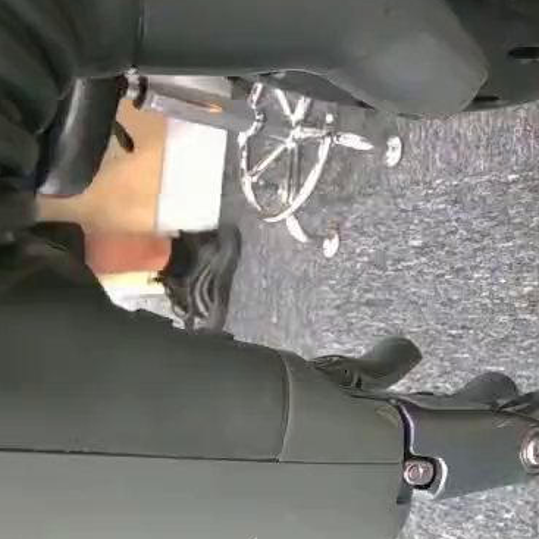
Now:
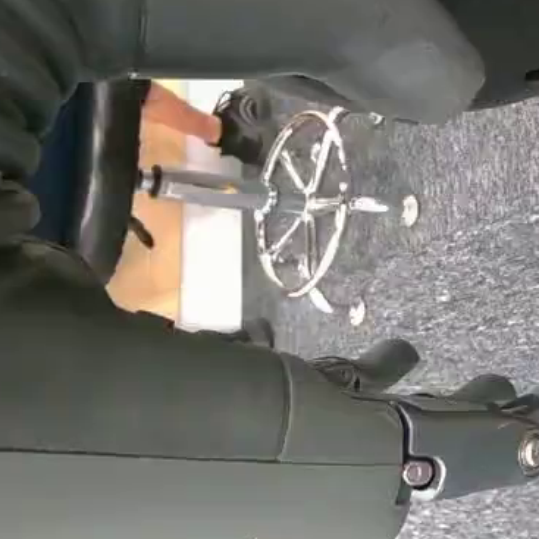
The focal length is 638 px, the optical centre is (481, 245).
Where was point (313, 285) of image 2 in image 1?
[291, 213]
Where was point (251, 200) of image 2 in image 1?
[237, 121]
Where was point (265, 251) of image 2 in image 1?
[246, 173]
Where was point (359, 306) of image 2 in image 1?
[333, 238]
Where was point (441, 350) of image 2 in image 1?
[407, 292]
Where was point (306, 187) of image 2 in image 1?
[292, 114]
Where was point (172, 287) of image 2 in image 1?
[150, 193]
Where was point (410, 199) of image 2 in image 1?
[394, 140]
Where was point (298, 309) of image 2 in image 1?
[274, 233]
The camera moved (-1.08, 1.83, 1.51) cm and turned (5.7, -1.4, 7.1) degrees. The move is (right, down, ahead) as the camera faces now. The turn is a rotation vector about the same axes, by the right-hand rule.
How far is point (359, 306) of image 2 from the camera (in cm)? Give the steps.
Same point in image 1: (333, 238)
Lens distortion: small
Without the rotation = (333, 238) rotated by (-5.7, 1.4, -7.1) degrees = (353, 319)
Disparity in y = 319 - 306 = 13 px
Pixels from centre = 319 - 245 = 74 px
Depth = (focal length * move down - pixels from centre * move ahead) / disparity = (638 * 1.83 - 74 * 1.51) / 13 = (1167.54 - 111.74) / 13 = 1055.8 / 13 = 81.2 cm
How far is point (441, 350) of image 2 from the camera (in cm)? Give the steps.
Same point in image 1: (407, 292)
Lens distortion: small
Without the rotation = (407, 292) rotated by (-5.7, 1.4, -7.1) degrees = (432, 364)
Disparity in y = 364 - 350 = 14 px
Pixels from centre = 364 - 245 = 119 px
Depth = (focal length * move down - pixels from centre * move ahead) / disparity = (638 * 1.83 - 119 * 1.51) / 14 = (1167.54 - 179.69) / 14 = 987.85 / 14 = 70.6 cm
